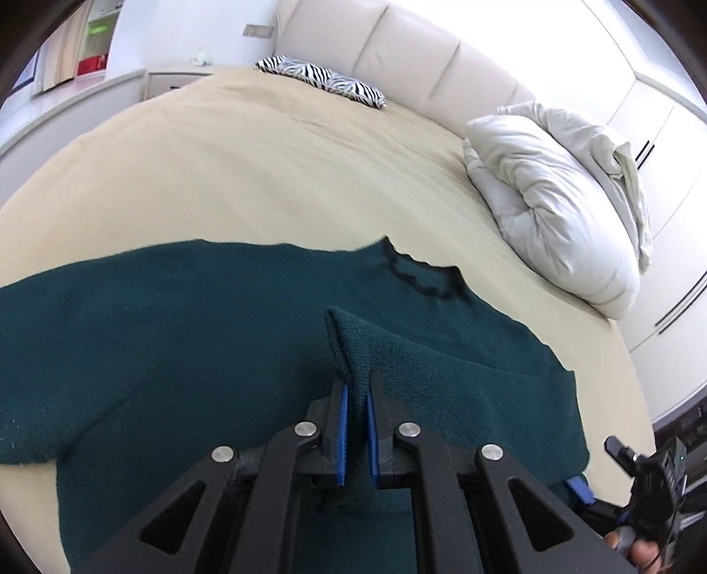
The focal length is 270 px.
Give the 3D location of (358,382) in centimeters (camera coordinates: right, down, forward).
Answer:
(0.2, 3.3, 11.3)

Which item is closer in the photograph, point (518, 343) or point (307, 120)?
point (518, 343)

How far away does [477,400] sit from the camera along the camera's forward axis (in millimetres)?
177

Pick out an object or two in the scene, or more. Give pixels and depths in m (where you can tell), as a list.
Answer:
- padded headboard (398, 49)
- dark green knitted sweater (186, 327): 0.131 m
- cream bed sheet (265, 177): 0.260 m
- white pillow (553, 208): 0.369 m
- zebra-striped cushion (323, 84): 0.804 m

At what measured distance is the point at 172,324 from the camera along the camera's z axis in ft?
0.417

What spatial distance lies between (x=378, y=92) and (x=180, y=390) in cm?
123.3

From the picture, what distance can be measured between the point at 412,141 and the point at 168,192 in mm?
733

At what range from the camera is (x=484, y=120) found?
0.513 m

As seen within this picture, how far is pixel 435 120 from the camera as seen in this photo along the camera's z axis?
1186 mm

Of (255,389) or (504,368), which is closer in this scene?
(255,389)

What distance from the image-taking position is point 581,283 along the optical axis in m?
0.412

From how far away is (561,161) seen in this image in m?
0.373

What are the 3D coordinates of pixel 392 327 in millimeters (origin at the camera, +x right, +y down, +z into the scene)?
(29, 16, 202)

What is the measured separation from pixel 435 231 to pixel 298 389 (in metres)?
0.289

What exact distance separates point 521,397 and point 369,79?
4.866ft

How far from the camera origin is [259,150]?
0.293 m

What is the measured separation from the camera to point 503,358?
0.240 meters

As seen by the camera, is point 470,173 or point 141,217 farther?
point 470,173
